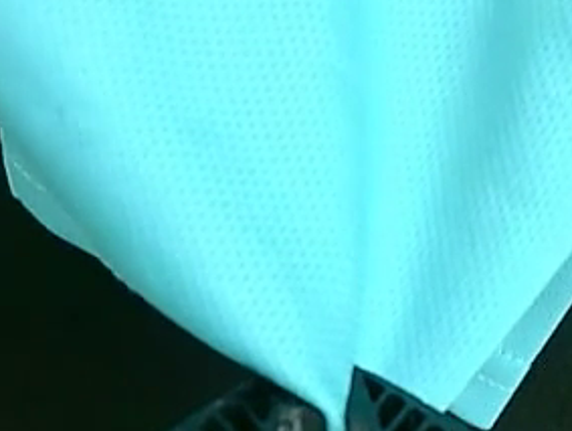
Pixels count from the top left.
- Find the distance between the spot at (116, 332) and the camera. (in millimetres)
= 211
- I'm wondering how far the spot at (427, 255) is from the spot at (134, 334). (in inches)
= 3
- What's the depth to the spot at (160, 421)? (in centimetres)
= 22
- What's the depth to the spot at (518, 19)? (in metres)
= 0.15
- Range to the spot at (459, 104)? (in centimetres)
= 15
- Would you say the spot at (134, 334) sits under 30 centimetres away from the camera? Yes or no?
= Yes
